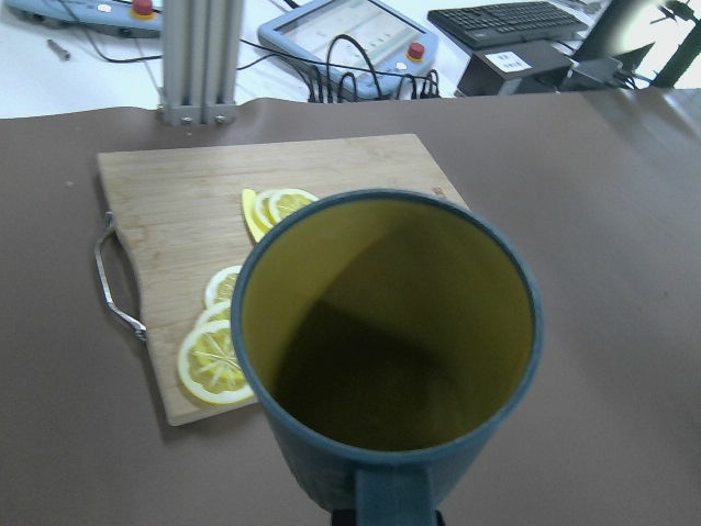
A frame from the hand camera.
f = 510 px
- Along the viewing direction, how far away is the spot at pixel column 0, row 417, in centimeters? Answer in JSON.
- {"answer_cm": 30.1}
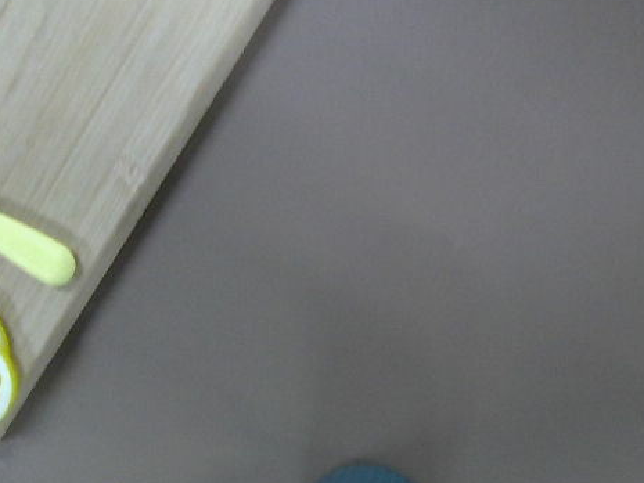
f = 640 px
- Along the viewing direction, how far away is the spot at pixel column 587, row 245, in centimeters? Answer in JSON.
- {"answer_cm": 29.7}
